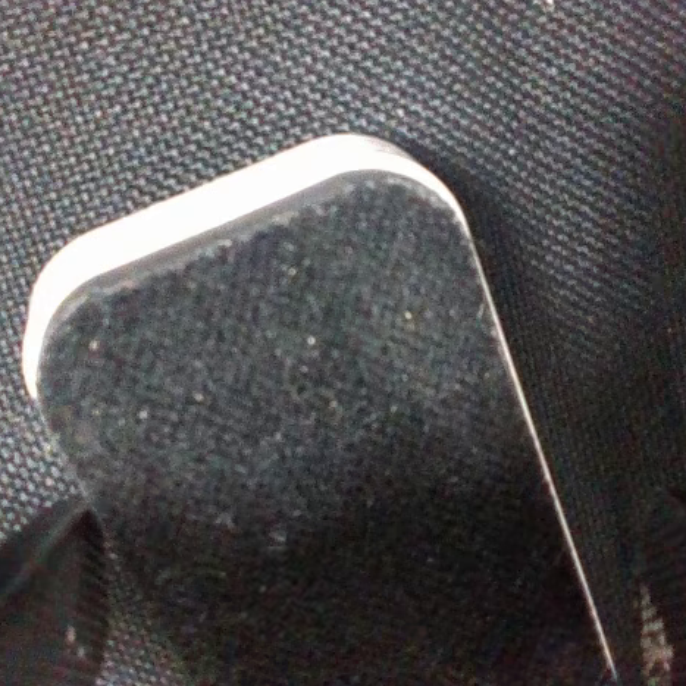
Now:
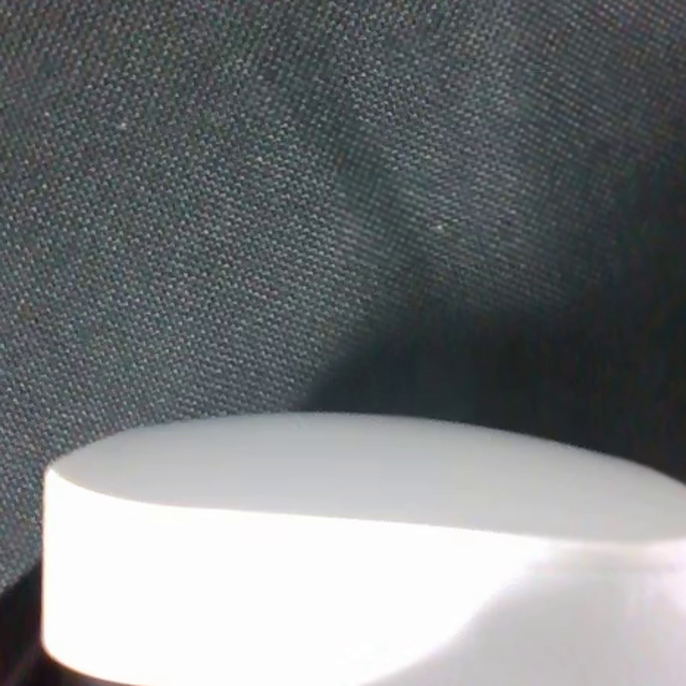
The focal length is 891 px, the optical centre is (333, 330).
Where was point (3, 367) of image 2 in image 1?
out of view
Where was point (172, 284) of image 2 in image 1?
[88, 42]
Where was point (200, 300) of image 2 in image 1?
[135, 77]
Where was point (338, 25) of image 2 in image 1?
out of view
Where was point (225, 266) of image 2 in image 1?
[182, 21]
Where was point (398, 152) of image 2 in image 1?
out of view
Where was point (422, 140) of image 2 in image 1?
out of view
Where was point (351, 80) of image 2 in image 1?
out of view
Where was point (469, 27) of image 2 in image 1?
out of view
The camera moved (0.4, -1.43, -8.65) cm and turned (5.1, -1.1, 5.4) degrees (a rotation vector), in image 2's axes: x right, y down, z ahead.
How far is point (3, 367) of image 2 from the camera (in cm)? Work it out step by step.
Match in image 1: out of view, so can't triangulate
Estimated depth: about 21.5 cm
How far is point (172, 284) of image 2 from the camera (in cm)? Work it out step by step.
Match in image 1: (88, 42)
Lens distortion: small
Without the rotation = (88, 42) rotated by (-5.1, 1.1, -5.4) degrees = (90, 151)
Disparity in y = 151 - 284 = -133 px
Pixels from centre = 151 - 330 = -179 px
Depth = (focal length * move down - pixels from centre * move ahead) / disparity = (891 * (-1.43) - (-179) * (-8.65)) / (-133) = (-1274.13 - 1548.35) / (-133) = -2822.48 / (-133) = 21.2 cm
